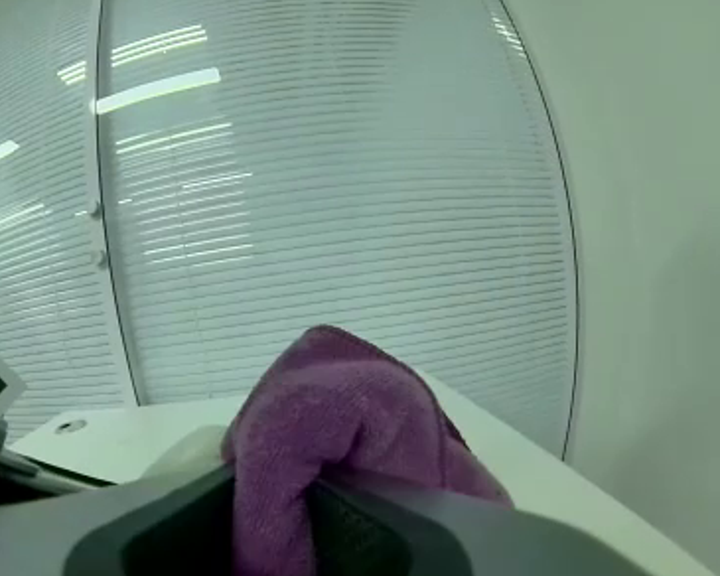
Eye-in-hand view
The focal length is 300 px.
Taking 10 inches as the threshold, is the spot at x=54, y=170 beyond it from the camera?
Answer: Yes
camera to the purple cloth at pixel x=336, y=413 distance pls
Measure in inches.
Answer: It's 3.7 inches away.
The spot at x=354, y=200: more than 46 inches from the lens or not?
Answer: No
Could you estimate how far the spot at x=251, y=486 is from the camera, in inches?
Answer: About 3.1 inches.
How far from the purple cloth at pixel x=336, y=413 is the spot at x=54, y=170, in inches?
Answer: About 31.3 inches apart.
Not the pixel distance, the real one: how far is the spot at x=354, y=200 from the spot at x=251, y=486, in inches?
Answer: Around 23.1 inches.
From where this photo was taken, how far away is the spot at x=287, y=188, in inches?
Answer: Its depth is about 22.6 inches.
